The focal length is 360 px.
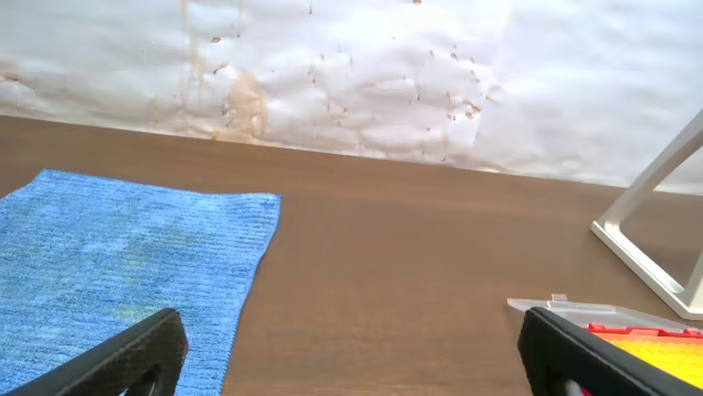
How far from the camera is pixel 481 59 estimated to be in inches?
21.77

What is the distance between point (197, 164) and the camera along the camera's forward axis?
516mm

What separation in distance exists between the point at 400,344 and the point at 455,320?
2.54 inches

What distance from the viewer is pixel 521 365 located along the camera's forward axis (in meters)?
0.295

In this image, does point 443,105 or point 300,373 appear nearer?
point 300,373

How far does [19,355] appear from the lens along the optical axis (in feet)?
0.797

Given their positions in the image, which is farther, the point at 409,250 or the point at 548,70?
the point at 548,70

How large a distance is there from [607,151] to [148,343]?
2.501 ft

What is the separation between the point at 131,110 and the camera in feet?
1.889

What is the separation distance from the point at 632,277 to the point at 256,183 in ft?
1.584

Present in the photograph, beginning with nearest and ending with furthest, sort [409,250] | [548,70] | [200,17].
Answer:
[409,250], [200,17], [548,70]

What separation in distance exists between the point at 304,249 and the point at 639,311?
35.9 centimetres

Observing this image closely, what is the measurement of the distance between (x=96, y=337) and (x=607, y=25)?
74.1 cm

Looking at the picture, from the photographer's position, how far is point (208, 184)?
472 millimetres

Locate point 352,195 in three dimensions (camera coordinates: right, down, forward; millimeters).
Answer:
(11, -6, 500)

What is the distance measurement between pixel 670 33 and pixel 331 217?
1.947 ft

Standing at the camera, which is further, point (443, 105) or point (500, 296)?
point (443, 105)

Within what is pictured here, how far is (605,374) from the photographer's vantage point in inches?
2.46

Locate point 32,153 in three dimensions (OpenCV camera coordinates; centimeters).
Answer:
(-42.1, -6.2, 47.7)

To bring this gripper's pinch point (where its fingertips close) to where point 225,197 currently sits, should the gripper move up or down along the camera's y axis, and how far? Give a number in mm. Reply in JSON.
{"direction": "up", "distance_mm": 38}

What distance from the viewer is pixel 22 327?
261 mm

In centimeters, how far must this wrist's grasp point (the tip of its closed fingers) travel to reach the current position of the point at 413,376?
21.0

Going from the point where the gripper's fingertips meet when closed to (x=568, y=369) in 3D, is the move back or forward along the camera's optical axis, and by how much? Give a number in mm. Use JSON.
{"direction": "back", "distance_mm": 27}

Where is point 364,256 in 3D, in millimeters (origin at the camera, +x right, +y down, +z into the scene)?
(22, 62, 388)

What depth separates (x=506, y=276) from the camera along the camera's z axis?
15.45 inches

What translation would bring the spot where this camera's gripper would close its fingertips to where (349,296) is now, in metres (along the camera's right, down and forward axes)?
(0.005, 0.056, 0.240)

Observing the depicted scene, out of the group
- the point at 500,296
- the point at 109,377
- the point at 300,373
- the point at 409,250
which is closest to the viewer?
the point at 109,377
